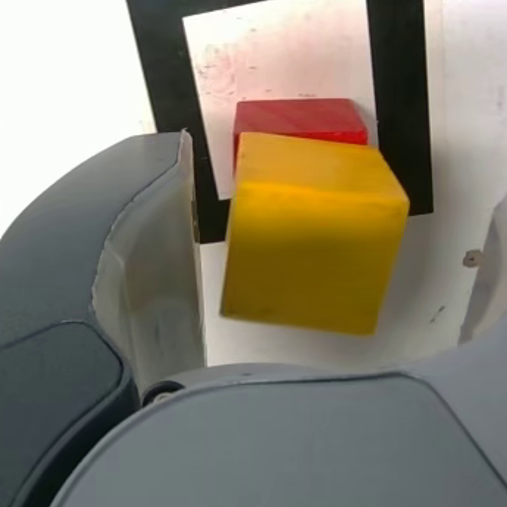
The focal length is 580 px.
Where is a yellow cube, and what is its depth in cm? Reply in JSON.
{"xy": [313, 234], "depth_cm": 13.6}
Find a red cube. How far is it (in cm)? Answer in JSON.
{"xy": [299, 116], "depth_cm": 18.6}
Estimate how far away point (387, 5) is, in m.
0.189
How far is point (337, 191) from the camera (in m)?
0.133
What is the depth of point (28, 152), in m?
0.225
